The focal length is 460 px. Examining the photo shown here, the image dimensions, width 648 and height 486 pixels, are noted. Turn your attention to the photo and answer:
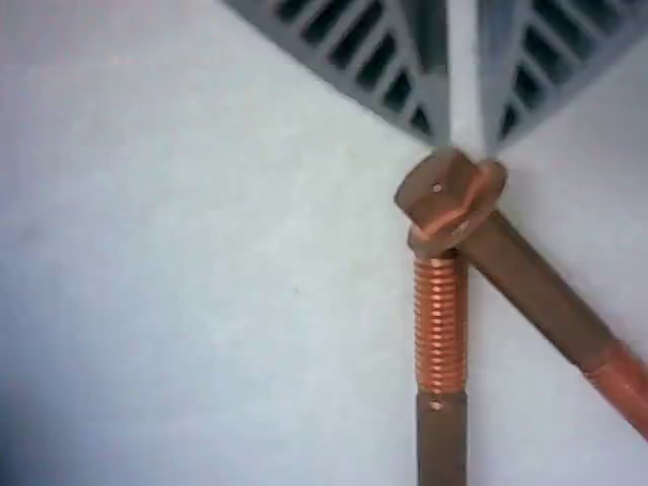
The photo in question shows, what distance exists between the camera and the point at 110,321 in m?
0.161

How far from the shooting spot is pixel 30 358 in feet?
0.509

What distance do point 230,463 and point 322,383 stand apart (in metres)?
0.039

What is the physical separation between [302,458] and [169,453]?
0.043m

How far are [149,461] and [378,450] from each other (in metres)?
0.074

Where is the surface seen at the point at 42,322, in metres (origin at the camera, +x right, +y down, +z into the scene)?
(-0.093, 0.029, 0.159)

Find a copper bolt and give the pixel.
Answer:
(451, 197)

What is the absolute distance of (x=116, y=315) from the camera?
161 mm

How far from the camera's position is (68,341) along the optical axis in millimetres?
158

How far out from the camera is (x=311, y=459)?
0.496 ft

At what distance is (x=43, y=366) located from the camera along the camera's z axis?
0.155 m

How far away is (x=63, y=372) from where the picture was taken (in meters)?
0.155

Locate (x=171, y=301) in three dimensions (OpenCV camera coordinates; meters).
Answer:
(-0.050, 0.023, 0.163)

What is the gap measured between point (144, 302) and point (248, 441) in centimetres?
6.0

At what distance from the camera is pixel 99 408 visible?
152mm
